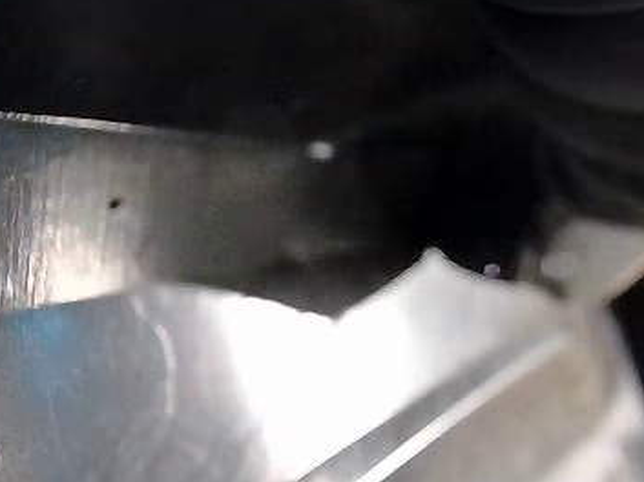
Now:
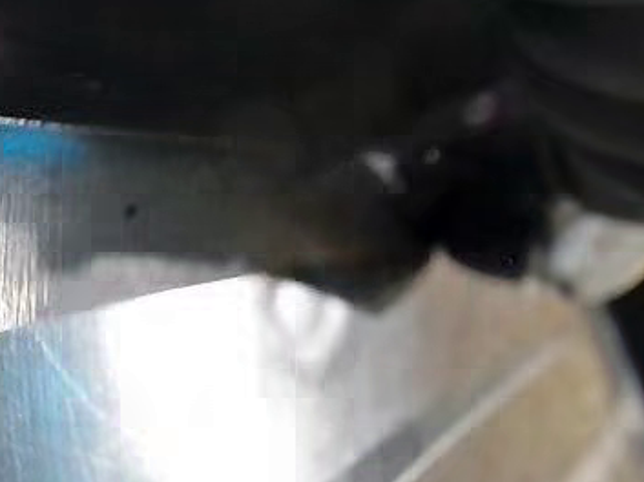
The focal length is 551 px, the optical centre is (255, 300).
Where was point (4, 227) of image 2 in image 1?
moved
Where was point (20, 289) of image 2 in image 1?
moved
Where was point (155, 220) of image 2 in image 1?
moved
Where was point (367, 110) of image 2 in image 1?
on the gripper
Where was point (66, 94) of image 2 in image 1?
on the gripper
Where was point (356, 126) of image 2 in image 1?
on the gripper
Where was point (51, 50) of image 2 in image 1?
on the gripper
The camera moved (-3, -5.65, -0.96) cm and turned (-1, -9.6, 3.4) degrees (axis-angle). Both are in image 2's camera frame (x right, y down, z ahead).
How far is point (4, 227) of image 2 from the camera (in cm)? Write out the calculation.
In image 1: it moved, so can't triangulate
Estimated depth ≈ 7.0 cm
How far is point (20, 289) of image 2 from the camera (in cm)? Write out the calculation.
In image 1: it moved, so can't triangulate
Estimated depth ≈ 7.0 cm
